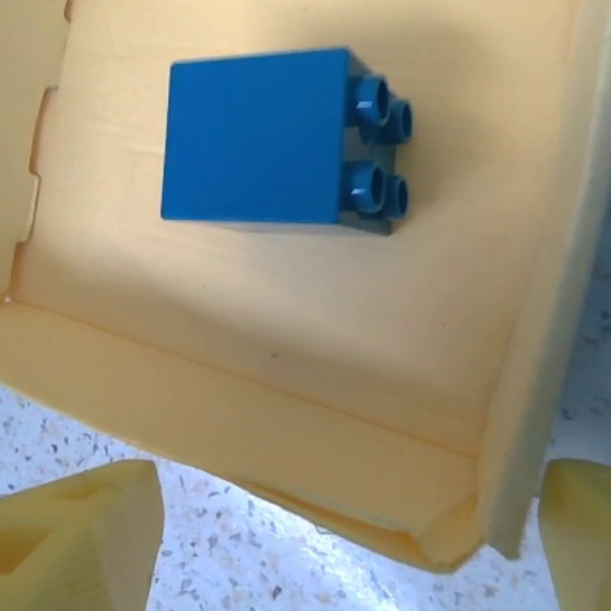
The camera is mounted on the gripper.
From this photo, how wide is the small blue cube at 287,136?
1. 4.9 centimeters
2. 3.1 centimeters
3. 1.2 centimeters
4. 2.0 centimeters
2
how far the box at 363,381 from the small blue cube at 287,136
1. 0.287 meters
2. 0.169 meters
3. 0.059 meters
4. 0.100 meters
3
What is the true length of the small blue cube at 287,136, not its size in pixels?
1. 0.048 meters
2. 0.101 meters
1
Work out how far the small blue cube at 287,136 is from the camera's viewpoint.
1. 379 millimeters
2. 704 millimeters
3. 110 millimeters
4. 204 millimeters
3
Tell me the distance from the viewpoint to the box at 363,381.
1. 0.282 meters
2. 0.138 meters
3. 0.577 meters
2
